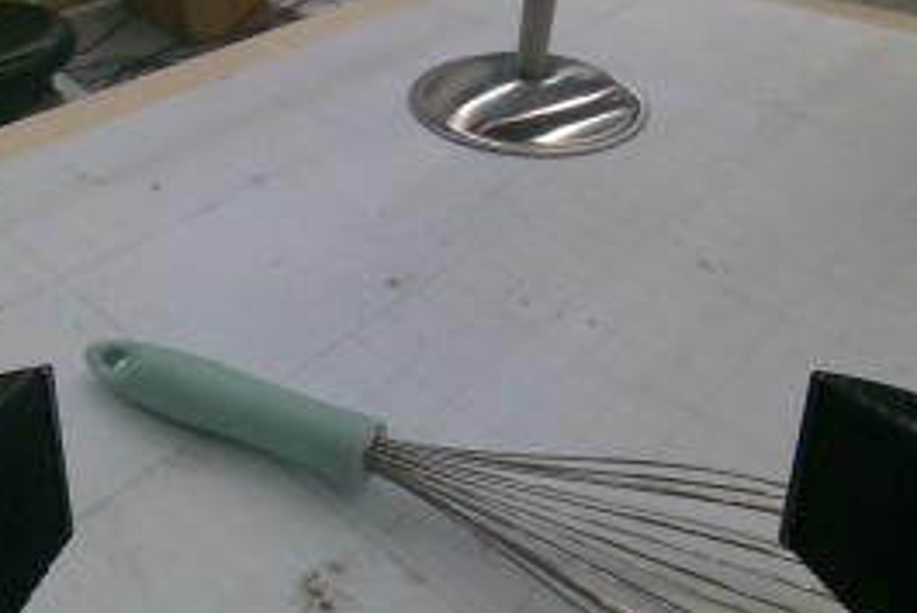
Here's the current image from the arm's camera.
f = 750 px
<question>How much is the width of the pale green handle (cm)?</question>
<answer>The estimated width of the pale green handle is 2.5 cm.</answer>
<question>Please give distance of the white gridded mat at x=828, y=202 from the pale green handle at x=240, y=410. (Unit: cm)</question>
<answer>A string stretched from the white gridded mat to the pale green handle would measure 33.1 cm.</answer>
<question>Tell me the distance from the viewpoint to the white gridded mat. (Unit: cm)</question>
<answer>From where the picture was taken, the white gridded mat is about 39.0 cm away.</answer>
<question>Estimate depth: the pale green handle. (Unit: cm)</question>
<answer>The pale green handle appears at a camera distance of 26.3 cm.</answer>
